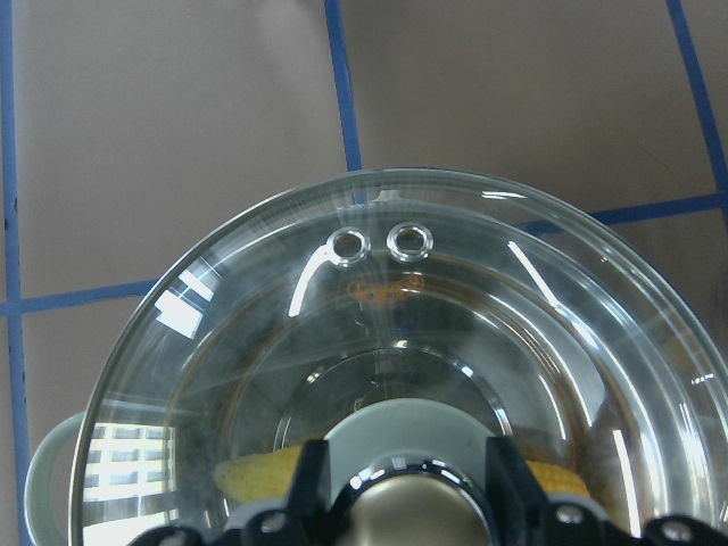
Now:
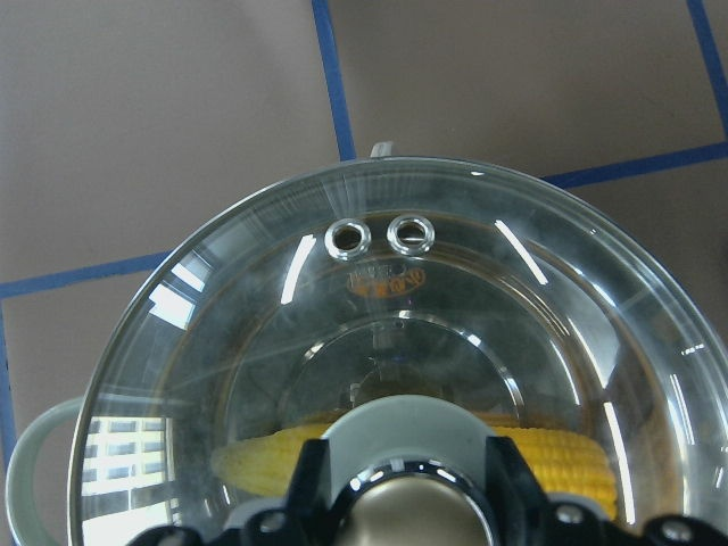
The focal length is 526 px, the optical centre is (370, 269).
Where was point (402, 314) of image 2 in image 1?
[400, 344]
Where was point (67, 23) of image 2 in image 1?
[100, 57]
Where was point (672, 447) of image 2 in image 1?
[653, 484]
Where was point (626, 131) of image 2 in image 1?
[622, 179]
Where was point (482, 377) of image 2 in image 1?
[475, 405]
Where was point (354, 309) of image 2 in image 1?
[357, 339]
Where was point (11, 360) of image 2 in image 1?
[29, 372]
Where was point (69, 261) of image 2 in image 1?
[89, 280]
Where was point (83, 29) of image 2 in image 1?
[115, 63]
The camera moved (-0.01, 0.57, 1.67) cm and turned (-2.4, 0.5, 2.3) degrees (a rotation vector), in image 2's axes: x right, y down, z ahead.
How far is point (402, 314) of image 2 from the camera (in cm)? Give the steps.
Match in image 1: (400, 344)
Lens distortion: small
With the camera's turn undone = (400, 344) rotated by (2.4, -0.5, -2.3) degrees = (398, 320)
Parallax in y = 320 - 314 = 6 px, too small to triangulate
Estimated depth ~ 27.1 cm
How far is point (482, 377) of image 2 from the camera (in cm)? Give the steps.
Match in image 1: (475, 405)
Lens distortion: small
With the camera's turn undone = (475, 405) rotated by (2.4, -0.5, -2.3) degrees = (474, 377)
Parallax in x = 474 - 482 = -8 px, too small to triangulate
Estimated depth ~ 27.3 cm
